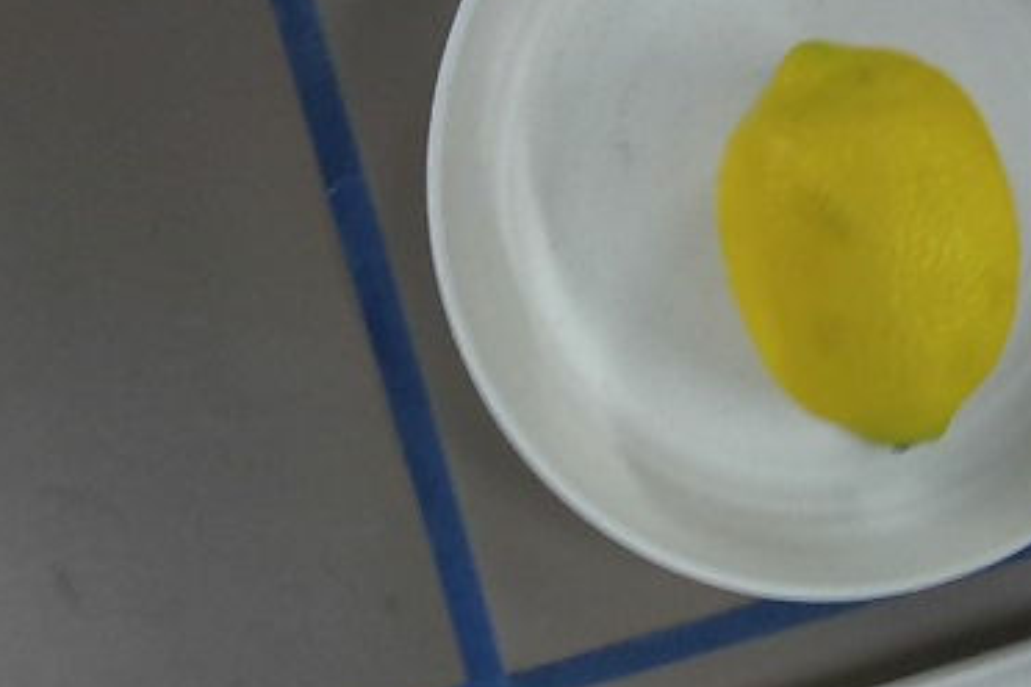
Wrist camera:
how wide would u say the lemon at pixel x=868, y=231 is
Approx. 6 cm.
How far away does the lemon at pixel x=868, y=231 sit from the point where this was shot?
Approx. 26 cm.
